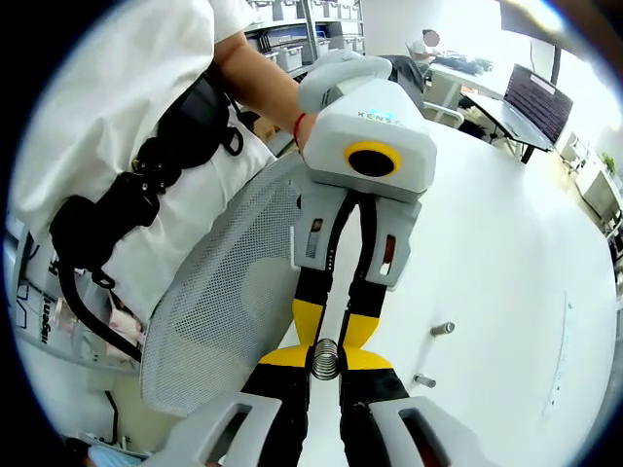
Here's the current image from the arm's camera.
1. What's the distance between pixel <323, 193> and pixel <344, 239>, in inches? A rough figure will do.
About 9 in.
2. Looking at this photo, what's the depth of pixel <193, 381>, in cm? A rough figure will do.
About 20 cm.
